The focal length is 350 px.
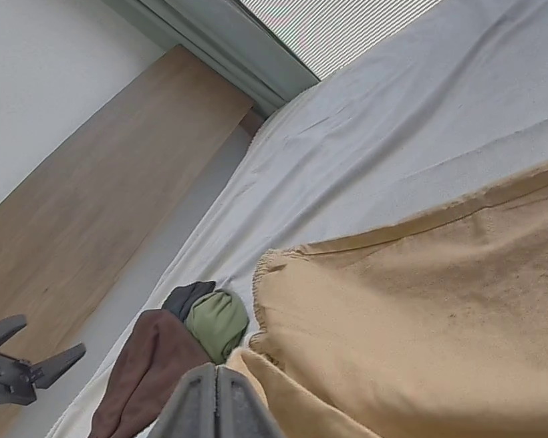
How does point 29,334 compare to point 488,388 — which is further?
point 29,334

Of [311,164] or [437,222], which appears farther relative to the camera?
[311,164]

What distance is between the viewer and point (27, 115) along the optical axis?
0.873 meters

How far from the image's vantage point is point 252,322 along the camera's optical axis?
0.460m

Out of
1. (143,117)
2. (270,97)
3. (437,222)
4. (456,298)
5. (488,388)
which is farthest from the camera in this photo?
(270,97)

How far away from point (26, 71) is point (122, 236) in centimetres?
65.6

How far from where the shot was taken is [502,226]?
10.41 inches

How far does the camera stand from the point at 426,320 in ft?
0.860

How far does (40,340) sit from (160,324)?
1.589 feet

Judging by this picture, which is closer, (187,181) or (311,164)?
(311,164)

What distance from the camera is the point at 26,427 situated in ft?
2.243

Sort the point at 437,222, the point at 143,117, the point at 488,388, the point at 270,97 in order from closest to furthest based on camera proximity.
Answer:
the point at 488,388 → the point at 437,222 → the point at 143,117 → the point at 270,97

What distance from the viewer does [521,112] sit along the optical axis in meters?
0.328

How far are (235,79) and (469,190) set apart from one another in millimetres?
1108

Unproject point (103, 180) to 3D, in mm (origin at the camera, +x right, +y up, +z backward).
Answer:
(-504, 110, -941)

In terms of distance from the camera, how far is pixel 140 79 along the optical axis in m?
1.099

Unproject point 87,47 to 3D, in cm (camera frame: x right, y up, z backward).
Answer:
(-66.3, 62.2, -104.2)

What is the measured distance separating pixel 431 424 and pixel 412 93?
1.721 feet

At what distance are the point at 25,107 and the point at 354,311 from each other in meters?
1.102

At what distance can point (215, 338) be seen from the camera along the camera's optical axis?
0.434m

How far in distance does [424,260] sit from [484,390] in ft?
0.508

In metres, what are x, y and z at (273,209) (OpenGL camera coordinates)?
(0.000, 0.017, -0.671)

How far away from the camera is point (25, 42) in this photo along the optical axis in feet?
2.965
